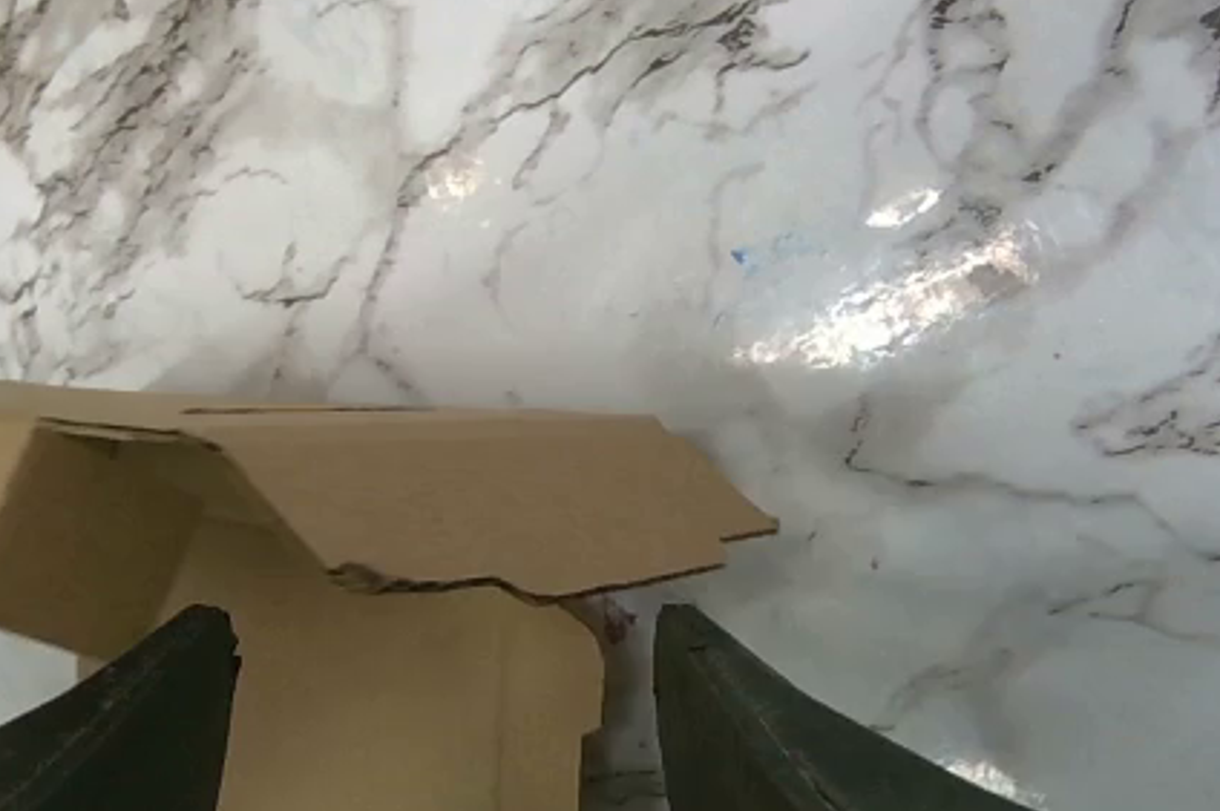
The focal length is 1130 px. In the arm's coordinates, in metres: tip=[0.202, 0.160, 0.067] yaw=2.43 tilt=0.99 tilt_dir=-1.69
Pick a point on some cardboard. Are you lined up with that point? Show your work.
Cardboard: pixel (384, 553)
Going straight down, the gripper lands at: (656, 578)
Error right in the picture ≈ 0.018 m (measured parallel to the ground, though from here the point appears left of the landing spot)
Error up in the picture ≈ 0.017 m
Picture right, in the arm's axes = (cos(yaw), sin(yaw)) = (cos(2.43), sin(2.43)) = (-0.757, 0.653)
Picture up, in the arm's axes = (-sin(yaw), cos(yaw)) = (-0.653, -0.757)
Move = error right * picture right + error up * picture up = 0.018 * (-0.757, 0.653) + 0.017 * (-0.653, -0.757) = (-0.025, -0.001) m
New position = tip + move = (0.202, 0.160) + (-0.025, -0.001) = (0.177, 0.159) m
Distance to move = sqrt((-0.025)^2 + (-0.001)^2) = 0.025 m
Lined up (within 0.02 m)? 0.025 >= 0.02, so no
